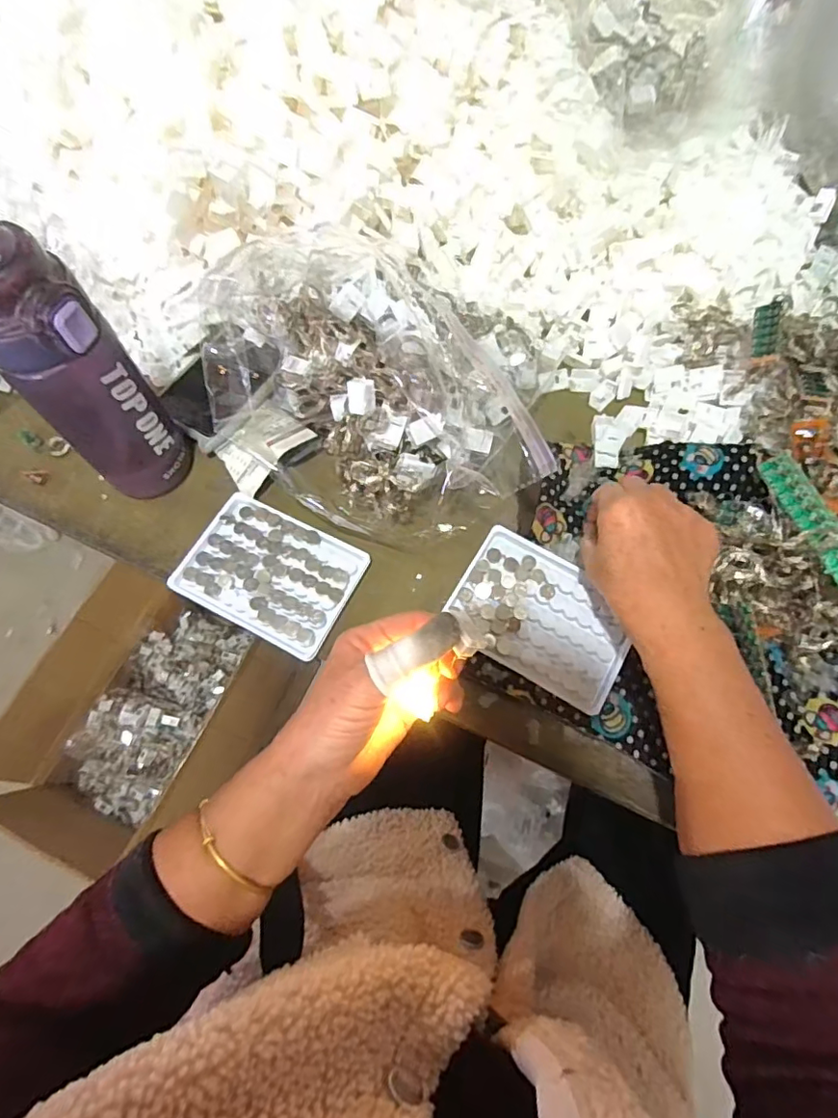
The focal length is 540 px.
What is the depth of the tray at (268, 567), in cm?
42.7
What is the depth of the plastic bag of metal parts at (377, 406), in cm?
44.3
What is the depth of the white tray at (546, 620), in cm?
40.4
